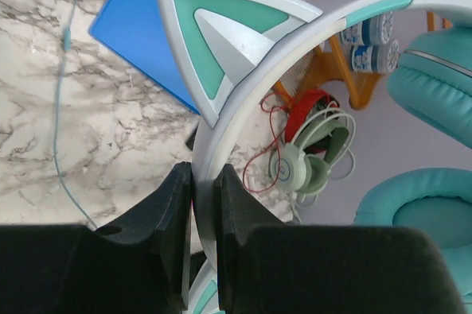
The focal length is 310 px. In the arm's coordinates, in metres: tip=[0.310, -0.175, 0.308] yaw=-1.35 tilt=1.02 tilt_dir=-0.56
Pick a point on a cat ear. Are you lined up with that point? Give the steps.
Cat ear: pixel (223, 21)
Spot straight below the gripper: (12, 108)
Offset right in the picture ~ -0.019 m, after correcting for the viewing angle (in raw pixels, the point is right of the landing spot)
Offset up in the picture ~ 0.064 m
Picture right, in the arm's axes = (cos(yaw), sin(yaw)) = (cos(-1.35), sin(-1.35)) = (0.219, -0.976)
Picture up, in the arm's axes = (-sin(yaw), cos(yaw)) = (0.976, 0.219)
Move = offset right * picture right + offset up * picture up = -0.019 * (0.219, -0.976) + 0.064 * (0.976, 0.219) = (0.058, 0.033) m
New position = tip + move = (0.310, -0.175) + (0.058, 0.033) = (0.368, -0.142) m
Length of the move = sqrt(0.058**2 + 0.033**2) = 0.067 m
Lined up (within 0.02 m)? 0.067 >= 0.02, so no
